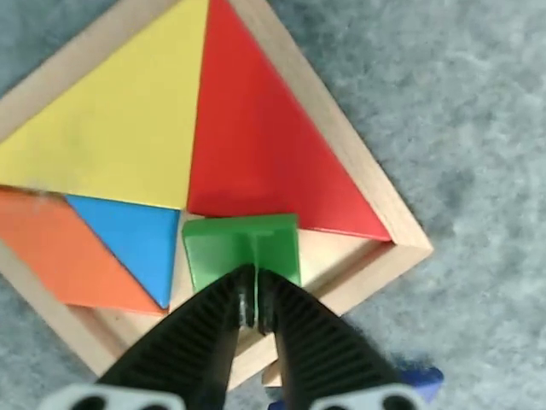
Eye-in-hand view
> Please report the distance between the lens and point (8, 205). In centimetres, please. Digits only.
12
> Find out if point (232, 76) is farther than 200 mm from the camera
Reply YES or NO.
NO.
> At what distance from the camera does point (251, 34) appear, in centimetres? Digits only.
11
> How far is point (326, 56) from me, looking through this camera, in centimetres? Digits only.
13
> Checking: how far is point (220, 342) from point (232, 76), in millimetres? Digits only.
75
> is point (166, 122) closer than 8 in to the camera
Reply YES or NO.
YES.
